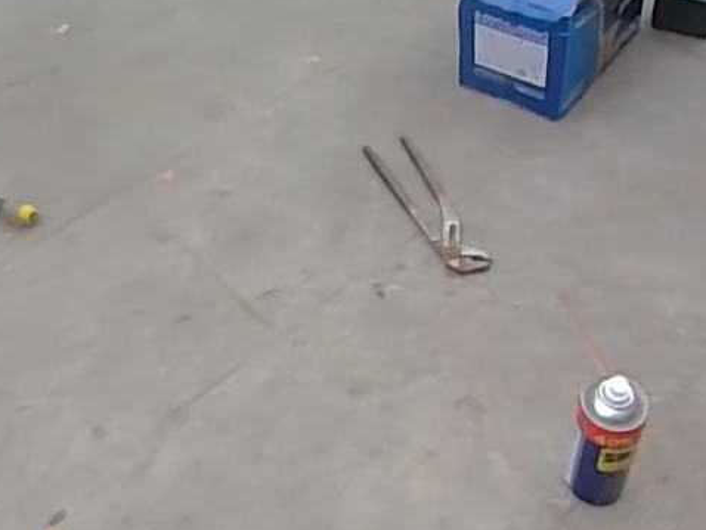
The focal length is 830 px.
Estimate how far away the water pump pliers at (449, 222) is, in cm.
122.0
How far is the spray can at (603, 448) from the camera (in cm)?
83.6
